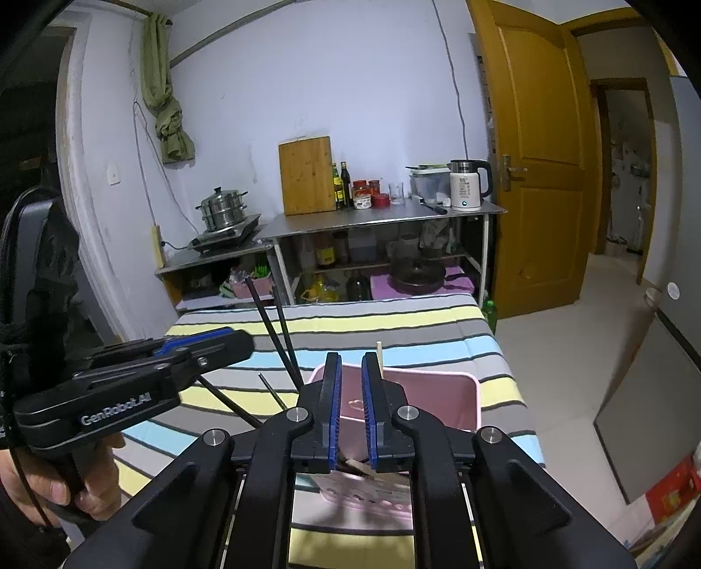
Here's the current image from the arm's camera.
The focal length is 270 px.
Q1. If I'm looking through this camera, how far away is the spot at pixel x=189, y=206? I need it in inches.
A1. 59.9 inches from the camera.

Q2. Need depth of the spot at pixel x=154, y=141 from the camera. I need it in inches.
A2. It's roughly 44.7 inches from the lens.

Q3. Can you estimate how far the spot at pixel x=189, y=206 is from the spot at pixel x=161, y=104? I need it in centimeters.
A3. 76.0 centimeters

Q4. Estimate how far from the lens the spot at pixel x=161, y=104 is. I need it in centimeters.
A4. About 104.3 centimeters.

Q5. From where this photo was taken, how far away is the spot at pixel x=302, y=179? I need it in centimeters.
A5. 143.0 centimeters.

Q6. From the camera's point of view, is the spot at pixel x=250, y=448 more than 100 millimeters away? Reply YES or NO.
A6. NO

